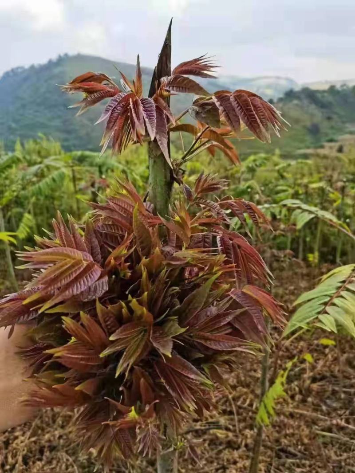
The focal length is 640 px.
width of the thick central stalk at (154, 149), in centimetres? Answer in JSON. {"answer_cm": 2.4}
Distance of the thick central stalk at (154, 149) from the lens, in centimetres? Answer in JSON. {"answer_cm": 74.5}
